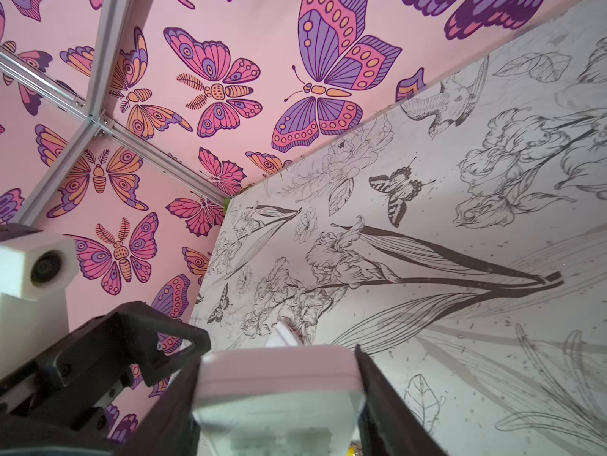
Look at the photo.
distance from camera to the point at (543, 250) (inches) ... 9.0
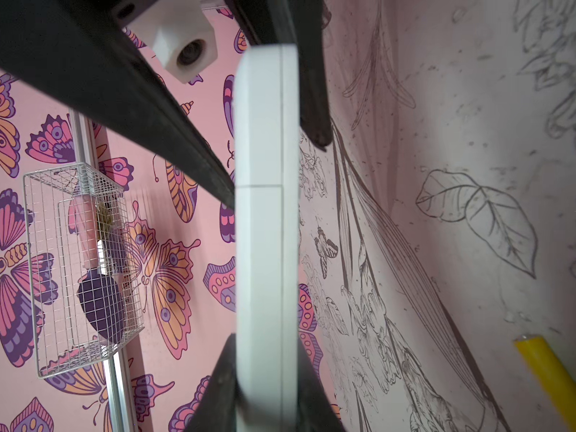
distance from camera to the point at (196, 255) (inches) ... 20.2
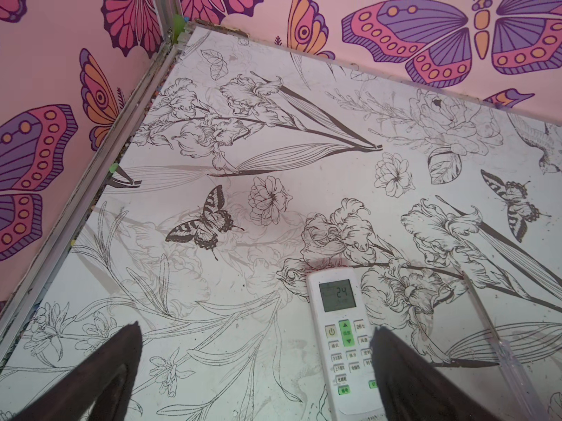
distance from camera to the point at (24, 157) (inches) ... 9.1
